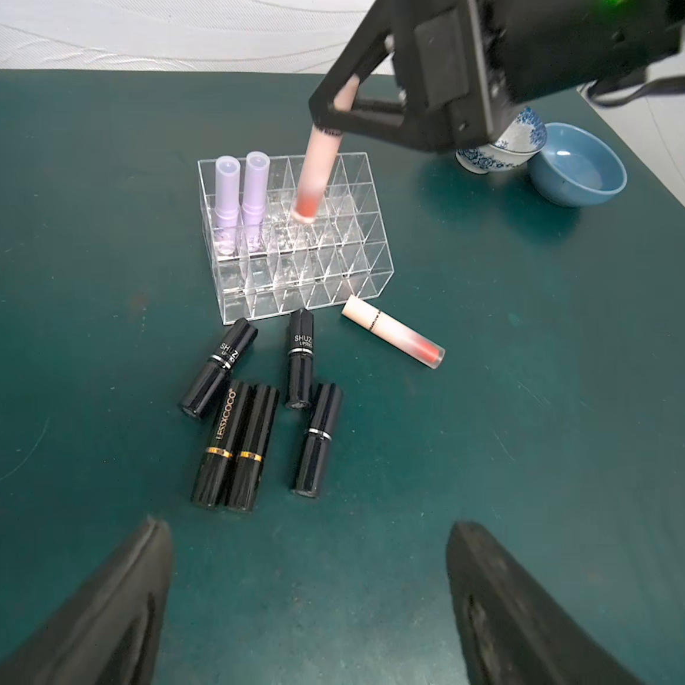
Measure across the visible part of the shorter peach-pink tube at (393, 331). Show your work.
Physical span ~ 9.2 cm
Opposite edges: (346, 303), (442, 361)
Apparent span = sqrt((442 - 346)**2 + (361 - 303)**2) = 112 px
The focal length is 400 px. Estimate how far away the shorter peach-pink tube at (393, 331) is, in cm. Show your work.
Depth = focal length * physical span / apparent span = 400 * 9.2 / 112 = 32.9 cm
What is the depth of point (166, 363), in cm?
29.3
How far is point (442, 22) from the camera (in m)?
0.138
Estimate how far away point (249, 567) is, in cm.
24.3
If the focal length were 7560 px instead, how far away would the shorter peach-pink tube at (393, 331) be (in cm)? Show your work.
Depth = focal length * physical span / apparent span = 7560 * 9.2 / 112 = 621.0 cm
